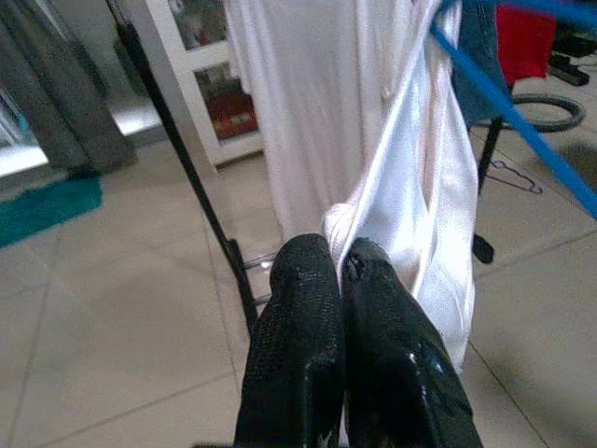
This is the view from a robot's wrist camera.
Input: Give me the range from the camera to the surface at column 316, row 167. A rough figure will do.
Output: Looks like 37 in.
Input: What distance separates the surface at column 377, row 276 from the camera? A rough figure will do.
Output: Estimated at 3 in.
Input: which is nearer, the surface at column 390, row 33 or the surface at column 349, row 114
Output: I'd say the surface at column 390, row 33.
